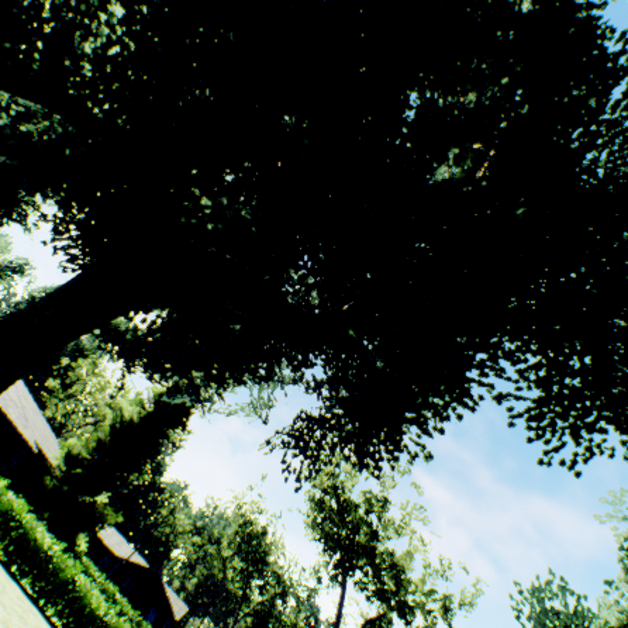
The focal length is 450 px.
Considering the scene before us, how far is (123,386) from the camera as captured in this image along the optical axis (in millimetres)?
19160

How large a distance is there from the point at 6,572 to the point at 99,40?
21.8m

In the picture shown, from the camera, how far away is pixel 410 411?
17.0 meters

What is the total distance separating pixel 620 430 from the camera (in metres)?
12.5

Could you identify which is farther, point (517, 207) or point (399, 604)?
point (399, 604)

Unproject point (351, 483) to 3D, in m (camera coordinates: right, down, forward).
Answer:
(3.03, 13.72, 38.63)

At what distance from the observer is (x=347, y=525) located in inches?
1523

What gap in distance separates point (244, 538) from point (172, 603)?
55.4 feet

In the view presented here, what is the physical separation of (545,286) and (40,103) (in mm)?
15429

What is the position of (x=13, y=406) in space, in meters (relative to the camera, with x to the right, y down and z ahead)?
(-13.47, 4.02, 20.41)

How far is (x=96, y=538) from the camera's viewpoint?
70318 mm

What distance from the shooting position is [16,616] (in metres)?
16.0

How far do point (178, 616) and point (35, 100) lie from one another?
7487 centimetres

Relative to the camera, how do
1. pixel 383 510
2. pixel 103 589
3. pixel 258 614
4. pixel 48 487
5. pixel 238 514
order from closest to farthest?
pixel 383 510 → pixel 48 487 → pixel 103 589 → pixel 258 614 → pixel 238 514

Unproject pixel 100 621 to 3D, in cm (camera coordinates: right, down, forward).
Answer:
(-947, 1347, 2118)

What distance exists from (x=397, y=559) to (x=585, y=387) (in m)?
25.2

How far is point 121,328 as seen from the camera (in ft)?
70.4

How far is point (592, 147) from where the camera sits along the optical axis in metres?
13.2

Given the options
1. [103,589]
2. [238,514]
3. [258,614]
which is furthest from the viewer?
[238,514]

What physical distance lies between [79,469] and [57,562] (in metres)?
16.4

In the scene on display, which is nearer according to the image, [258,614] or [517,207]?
[517,207]

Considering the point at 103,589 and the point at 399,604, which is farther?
the point at 103,589

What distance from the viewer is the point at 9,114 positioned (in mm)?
12536
